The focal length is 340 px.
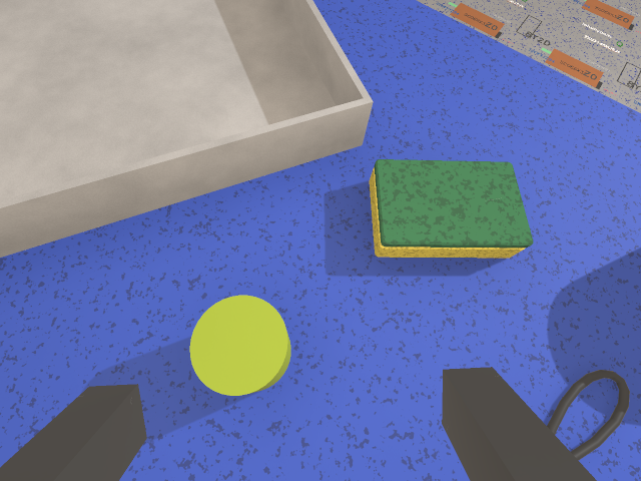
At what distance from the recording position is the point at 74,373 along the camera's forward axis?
178 mm

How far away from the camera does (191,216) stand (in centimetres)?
21.6

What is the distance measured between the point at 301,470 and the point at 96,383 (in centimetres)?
11.5

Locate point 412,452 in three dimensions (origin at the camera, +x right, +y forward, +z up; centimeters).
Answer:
(4.7, 17.2, -10.8)

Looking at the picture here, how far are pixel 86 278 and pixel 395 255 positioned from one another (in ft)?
0.599

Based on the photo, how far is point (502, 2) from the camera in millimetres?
1285

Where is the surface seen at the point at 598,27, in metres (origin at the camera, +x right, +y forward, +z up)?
(1.034, 1.257, 0.792)

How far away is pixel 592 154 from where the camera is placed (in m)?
0.251

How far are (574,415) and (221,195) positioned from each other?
0.240 metres

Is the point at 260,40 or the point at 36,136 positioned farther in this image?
the point at 260,40

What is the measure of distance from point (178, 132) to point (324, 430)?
0.210 meters

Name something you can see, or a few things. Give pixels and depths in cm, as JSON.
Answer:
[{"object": "cylinder", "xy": [240, 346], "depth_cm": 14.2}, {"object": "tray", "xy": [157, 102], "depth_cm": 24.5}, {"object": "sponge", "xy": [447, 209], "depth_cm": 19.9}]

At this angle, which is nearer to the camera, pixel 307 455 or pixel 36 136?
pixel 307 455

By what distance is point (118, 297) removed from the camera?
0.194 meters

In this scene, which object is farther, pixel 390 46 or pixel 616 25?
pixel 616 25

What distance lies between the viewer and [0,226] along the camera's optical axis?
178 millimetres

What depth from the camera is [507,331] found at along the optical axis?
0.198 meters

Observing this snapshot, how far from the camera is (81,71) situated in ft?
0.830
